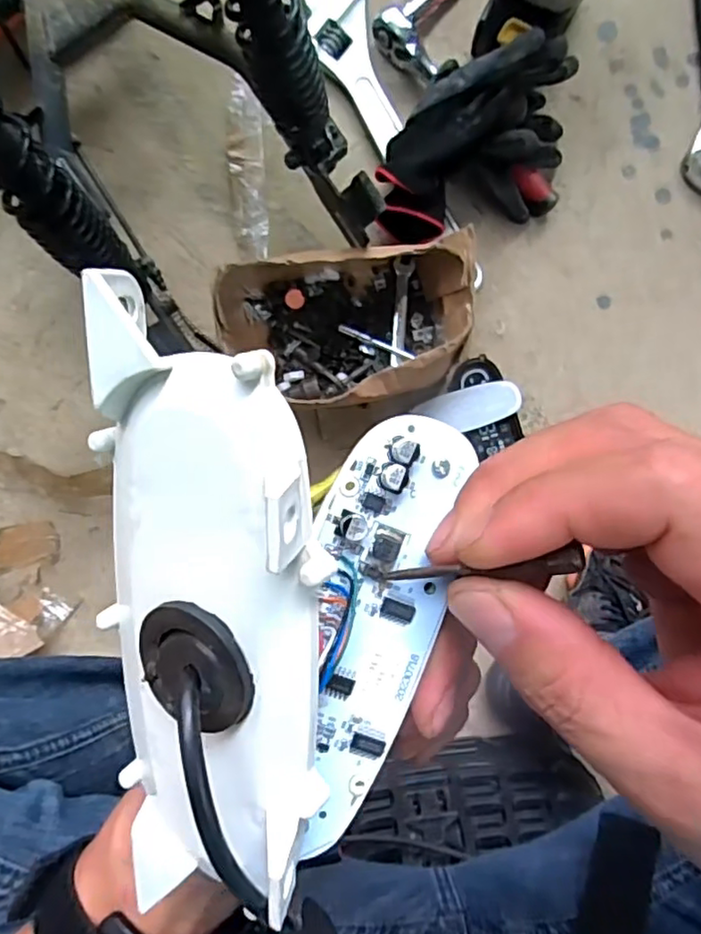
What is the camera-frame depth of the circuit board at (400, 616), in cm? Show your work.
Edge pixels: (414, 414), (316, 857)
True size across the view ≈ 11.5 cm
Size in the image = √((414 − 316)² + (857 − 414)²) = 454 px
Focal length ≈ 620 px
Distance from the camera = focal length × true size ÷ size in the image = 620 × 11.5 ÷ 454 = 15.7 cm
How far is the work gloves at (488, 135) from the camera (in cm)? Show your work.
Edge pixels: (377, 180), (578, 65)
True size across the view ≈ 22.0 cm
Size in the image = √((578 − 377)² + (180 − 65)²) = 232 px
Distance from the camera = focal length × true size ÷ size in the image = 620 × 22.0 ÷ 232 = 58.8 cm
